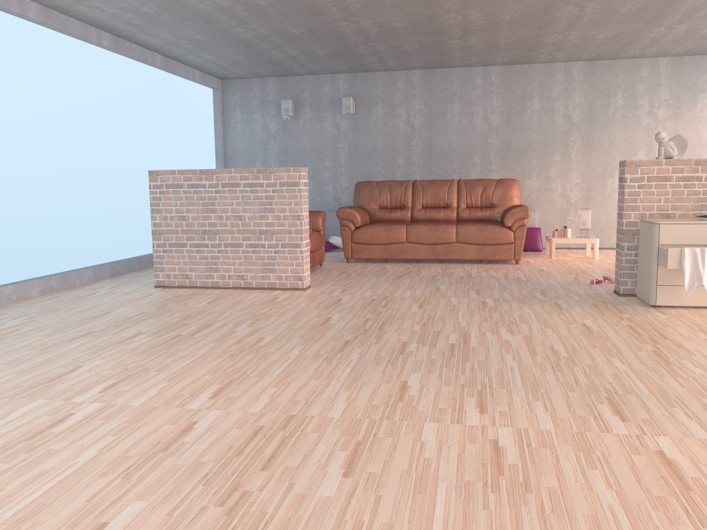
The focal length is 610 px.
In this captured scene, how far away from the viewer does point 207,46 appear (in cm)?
686

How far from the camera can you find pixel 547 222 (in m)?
8.34

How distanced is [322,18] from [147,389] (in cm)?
427

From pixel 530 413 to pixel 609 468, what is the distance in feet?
1.58

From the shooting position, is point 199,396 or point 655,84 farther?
point 655,84

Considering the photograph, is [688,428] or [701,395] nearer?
[688,428]

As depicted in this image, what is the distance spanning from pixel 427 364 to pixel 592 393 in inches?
31.1

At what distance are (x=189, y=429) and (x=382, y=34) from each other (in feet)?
17.2

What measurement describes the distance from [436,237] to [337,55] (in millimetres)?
2557

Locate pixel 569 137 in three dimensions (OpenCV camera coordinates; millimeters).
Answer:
(2874, -1697, 8156)

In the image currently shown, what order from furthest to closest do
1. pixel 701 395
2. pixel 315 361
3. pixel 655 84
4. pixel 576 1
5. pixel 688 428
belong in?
pixel 655 84 → pixel 576 1 → pixel 315 361 → pixel 701 395 → pixel 688 428

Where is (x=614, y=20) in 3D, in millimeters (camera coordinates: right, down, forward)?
(2566, -2403, 6012)

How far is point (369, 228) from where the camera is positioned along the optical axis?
7.06m

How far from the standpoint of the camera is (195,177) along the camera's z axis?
5.36 meters

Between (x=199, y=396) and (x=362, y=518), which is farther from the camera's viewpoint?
(x=199, y=396)

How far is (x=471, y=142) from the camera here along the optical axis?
331 inches

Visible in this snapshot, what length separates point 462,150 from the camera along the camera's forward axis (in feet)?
27.7

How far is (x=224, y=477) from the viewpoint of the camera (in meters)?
1.88

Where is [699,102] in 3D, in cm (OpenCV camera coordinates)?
(441, -207, 780)

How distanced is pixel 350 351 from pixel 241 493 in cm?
157

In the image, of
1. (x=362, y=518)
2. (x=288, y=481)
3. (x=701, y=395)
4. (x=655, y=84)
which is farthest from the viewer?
(x=655, y=84)

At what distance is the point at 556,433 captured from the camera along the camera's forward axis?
2.18 m

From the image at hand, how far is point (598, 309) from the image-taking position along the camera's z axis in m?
4.32
